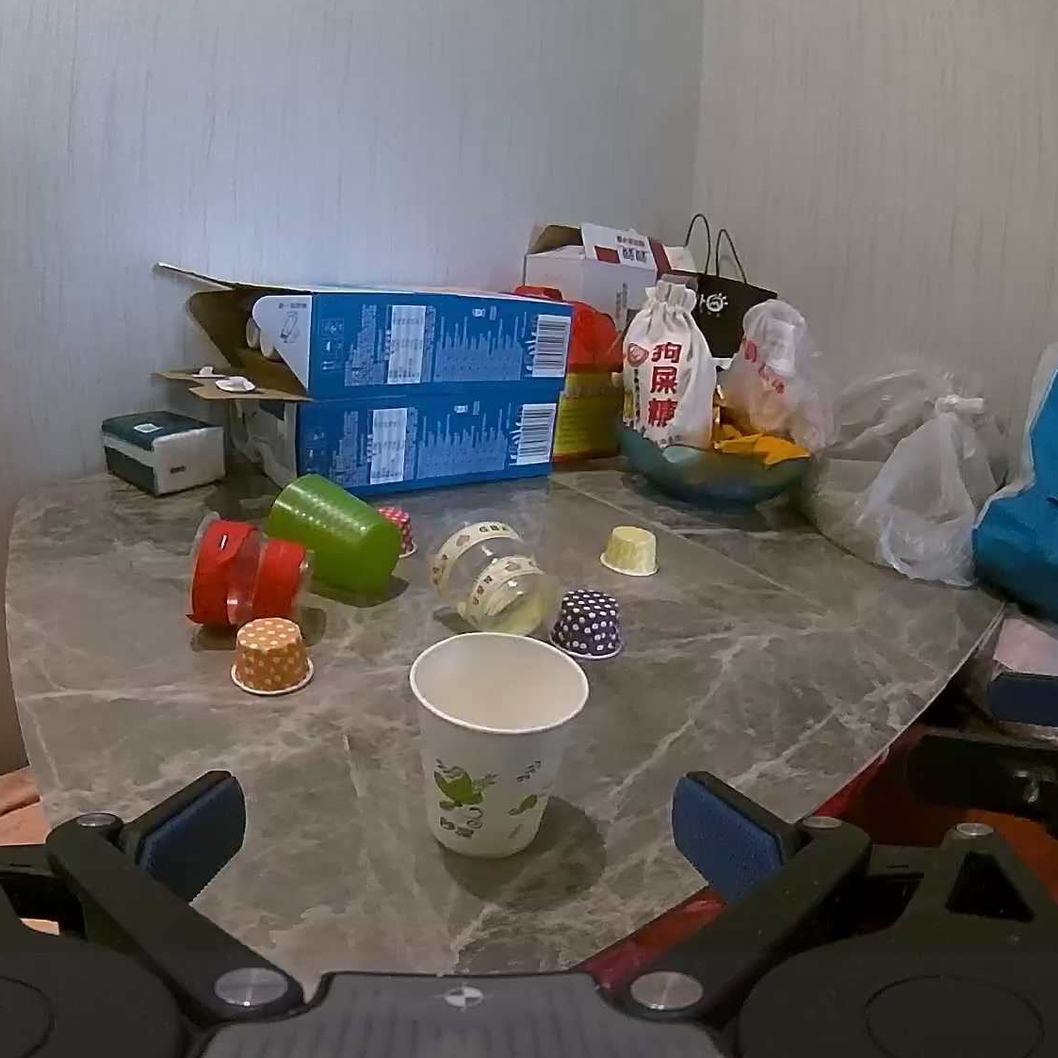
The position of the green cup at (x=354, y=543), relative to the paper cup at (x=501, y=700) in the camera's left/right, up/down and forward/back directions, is 3.5 inches left, 3.4 inches up and 6.8 inches forward.
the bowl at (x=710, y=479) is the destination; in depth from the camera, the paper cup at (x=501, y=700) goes farther
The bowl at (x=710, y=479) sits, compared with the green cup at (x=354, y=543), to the right in the photo.
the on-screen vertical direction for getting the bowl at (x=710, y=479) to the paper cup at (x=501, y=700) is down
